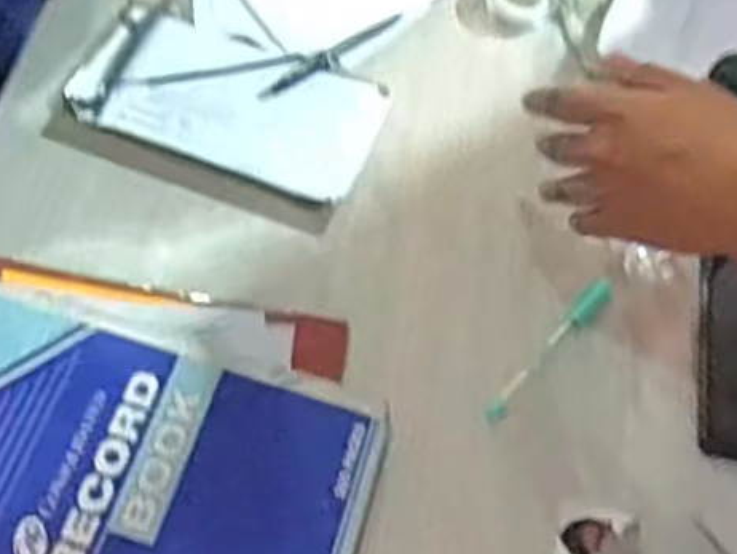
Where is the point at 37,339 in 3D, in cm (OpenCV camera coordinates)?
(-21.0, 3.9, 61.0)

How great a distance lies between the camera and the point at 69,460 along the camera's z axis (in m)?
0.567

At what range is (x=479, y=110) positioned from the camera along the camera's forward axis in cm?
78.5

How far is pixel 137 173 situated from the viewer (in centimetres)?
71.3

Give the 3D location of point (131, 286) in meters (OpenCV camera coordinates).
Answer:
(-0.158, 0.006, 0.649)

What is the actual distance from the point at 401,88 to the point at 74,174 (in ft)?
0.858

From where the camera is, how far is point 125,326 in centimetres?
62.2

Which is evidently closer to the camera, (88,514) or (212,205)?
(88,514)

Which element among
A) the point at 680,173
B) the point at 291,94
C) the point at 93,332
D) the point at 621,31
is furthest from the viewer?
the point at 621,31

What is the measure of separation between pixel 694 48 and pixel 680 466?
0.352 metres

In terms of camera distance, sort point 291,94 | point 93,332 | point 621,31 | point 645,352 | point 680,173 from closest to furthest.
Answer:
point 680,173 → point 93,332 → point 645,352 → point 291,94 → point 621,31

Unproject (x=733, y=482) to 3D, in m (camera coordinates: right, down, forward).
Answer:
(0.227, 0.130, 0.650)

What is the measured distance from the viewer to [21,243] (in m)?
0.667

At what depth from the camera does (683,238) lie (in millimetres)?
521

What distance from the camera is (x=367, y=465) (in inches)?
23.59

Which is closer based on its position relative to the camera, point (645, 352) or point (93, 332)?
point (93, 332)

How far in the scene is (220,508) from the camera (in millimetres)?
570

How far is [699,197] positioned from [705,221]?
0.012 m

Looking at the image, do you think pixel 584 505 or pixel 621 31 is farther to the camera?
pixel 621 31

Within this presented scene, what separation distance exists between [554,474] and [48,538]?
313 millimetres

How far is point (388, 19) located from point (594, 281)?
0.277 metres

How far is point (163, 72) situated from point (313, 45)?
12.3cm

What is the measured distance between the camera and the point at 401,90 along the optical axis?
0.784m
